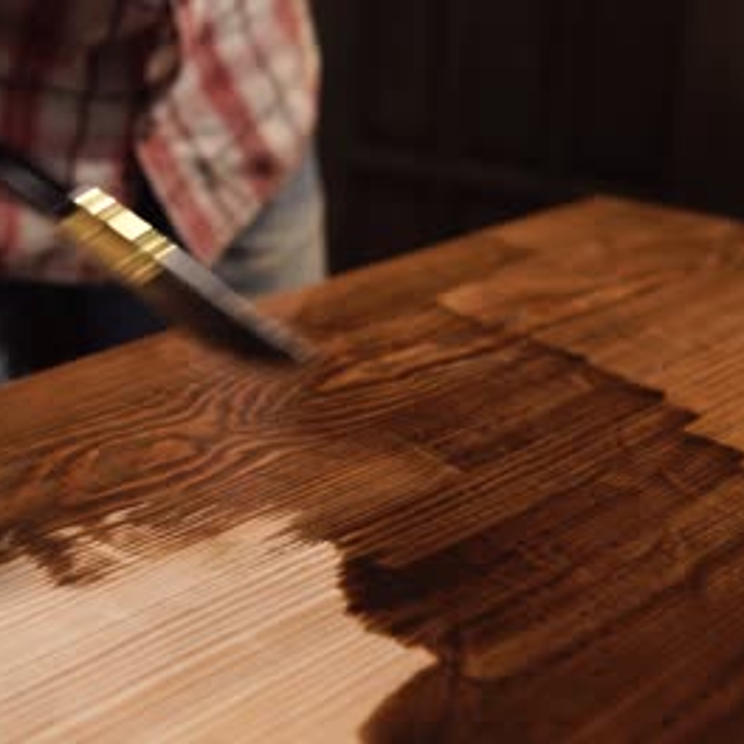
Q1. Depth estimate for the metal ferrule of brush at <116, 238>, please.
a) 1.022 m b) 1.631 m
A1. a)

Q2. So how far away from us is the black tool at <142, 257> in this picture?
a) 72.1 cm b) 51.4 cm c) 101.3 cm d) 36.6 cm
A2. c)

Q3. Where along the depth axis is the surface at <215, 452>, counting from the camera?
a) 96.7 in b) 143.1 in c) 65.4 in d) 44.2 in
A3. d)

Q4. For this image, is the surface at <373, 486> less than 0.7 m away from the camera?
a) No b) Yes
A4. a)

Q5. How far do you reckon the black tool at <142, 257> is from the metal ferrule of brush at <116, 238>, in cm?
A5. 1.8 cm

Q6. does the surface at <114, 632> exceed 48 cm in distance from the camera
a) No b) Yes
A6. b)

